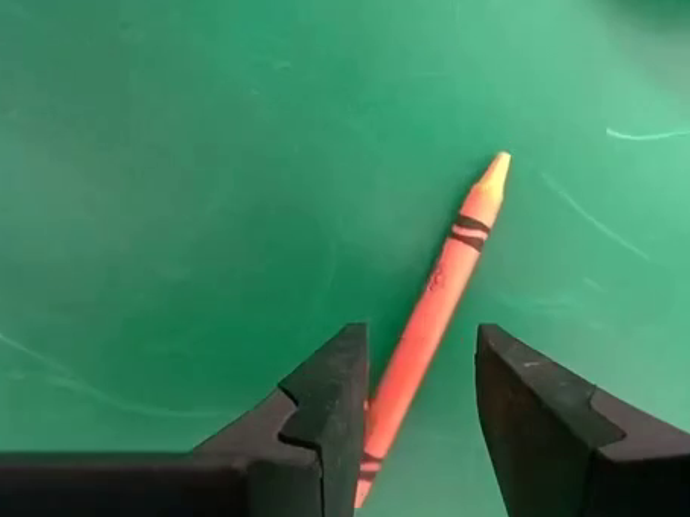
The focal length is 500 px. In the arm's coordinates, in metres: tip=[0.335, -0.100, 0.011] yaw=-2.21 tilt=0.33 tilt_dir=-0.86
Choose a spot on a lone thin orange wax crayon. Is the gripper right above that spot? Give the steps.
Lone thin orange wax crayon: pixel (433, 307)
Going straight down, the gripper lands at: (425, 341)
Error right in the image: about 0.002 m
Error up in the image: about 0.009 m
Image right, in the arm's axes = (cos(yaw), sin(yaw)) = (cos(-2.21), sin(-2.21)) = (-0.597, -0.803)
Image up, in the arm's axes = (-sin(yaw), cos(yaw)) = (0.803, -0.597)
Move = error right * image right + error up * image up = 0.002 * (-0.597, -0.803) + 0.009 * (0.803, -0.597) = (0.006, -0.007) m
New position = tip + move = (0.335, -0.100) + (0.006, -0.007) = (0.341, -0.107) m
Distance to move = sqrt(0.006^2 + (-0.007)^2) = 0.009 m
Lined up (within 0.02 m)? 0.009 < 0.02, so yes
